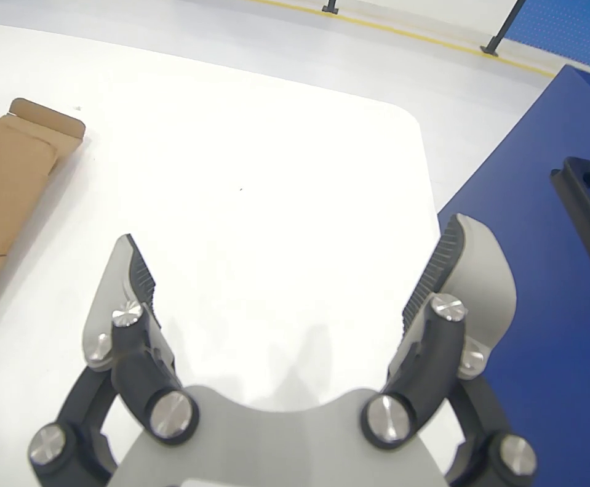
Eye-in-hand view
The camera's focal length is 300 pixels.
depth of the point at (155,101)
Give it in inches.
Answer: 15.0
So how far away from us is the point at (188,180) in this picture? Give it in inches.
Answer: 12.5
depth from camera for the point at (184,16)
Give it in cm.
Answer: 202.4
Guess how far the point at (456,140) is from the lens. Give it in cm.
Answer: 170.6
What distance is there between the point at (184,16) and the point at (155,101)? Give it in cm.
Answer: 234.6
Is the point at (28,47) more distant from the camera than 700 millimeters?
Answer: no
